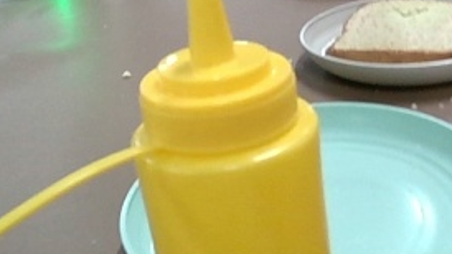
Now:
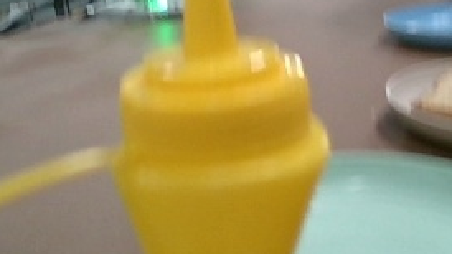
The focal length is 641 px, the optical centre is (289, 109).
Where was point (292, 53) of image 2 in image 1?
hidden
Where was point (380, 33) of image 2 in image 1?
out of view
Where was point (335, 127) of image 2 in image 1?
hidden
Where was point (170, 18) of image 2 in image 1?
out of view
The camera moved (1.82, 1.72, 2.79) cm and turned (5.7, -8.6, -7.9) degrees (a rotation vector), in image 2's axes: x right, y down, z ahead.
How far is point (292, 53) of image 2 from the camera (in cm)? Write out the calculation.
In image 1: hidden, so can't triangulate
Depth by eye ≈ 78.2 cm
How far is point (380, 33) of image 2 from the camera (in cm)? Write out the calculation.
In image 1: out of view, so can't triangulate
Depth by eye ≈ 87.0 cm
